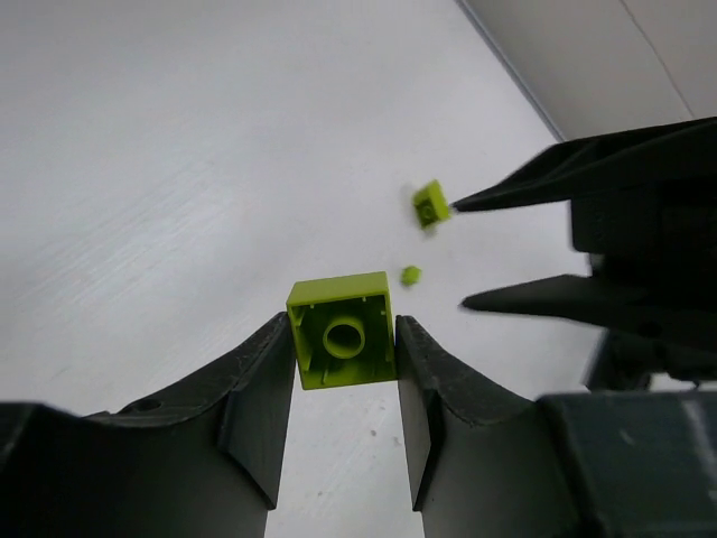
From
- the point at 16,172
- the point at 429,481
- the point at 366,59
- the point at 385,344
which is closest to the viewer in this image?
the point at 429,481

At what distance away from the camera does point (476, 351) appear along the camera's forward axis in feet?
1.63

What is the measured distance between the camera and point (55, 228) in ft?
1.03

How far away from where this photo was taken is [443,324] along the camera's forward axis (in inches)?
18.95

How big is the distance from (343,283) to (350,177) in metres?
0.34

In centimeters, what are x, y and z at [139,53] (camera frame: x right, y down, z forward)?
(-19.6, -19.5, 38.2)

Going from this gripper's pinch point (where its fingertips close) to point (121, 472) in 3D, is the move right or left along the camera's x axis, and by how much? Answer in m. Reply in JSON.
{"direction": "left", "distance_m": 0.020}

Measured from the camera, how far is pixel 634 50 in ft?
2.12

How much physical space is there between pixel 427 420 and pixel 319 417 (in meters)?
0.33

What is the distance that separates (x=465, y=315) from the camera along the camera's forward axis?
0.50 meters

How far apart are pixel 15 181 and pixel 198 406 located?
0.33 metres

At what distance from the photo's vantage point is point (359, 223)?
45.7 cm

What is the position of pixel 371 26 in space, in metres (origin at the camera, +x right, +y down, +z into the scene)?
(0.012, -0.313, 0.549)

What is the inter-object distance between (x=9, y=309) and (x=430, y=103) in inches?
19.46

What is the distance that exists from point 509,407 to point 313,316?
0.08 metres

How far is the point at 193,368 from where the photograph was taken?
339 millimetres

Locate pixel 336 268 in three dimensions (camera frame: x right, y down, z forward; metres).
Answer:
(-0.024, -0.007, 0.429)

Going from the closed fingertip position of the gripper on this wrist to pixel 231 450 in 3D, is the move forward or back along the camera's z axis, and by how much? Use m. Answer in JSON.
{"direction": "back", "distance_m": 0.076}

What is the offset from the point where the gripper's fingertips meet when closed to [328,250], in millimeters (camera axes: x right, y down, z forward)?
(-26, -40, 280)

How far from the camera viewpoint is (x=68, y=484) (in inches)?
1.56

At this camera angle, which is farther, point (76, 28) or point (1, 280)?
point (76, 28)

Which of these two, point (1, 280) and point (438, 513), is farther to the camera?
point (1, 280)

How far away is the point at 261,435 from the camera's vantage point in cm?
9.5

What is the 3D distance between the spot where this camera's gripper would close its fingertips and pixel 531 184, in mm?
108

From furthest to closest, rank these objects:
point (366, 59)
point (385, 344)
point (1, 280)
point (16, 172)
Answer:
point (366, 59)
point (16, 172)
point (1, 280)
point (385, 344)

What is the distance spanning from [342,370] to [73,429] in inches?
4.35
